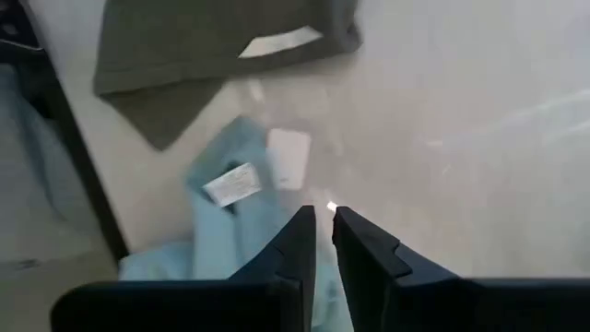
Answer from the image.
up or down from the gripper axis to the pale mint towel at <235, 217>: Down
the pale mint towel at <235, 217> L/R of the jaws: Left
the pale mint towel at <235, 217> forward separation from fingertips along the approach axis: 4.5 inches
